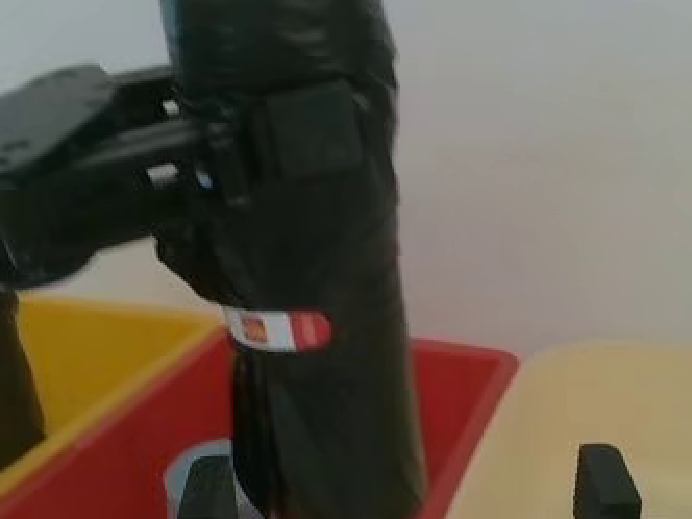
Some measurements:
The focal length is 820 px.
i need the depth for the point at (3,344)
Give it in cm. 44.7
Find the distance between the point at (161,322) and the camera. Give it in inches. 19.3
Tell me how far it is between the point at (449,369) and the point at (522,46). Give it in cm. 18.0
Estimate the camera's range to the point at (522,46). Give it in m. 0.445
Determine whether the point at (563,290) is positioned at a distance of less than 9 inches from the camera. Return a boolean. false
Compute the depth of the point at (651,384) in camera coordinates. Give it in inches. 16.7
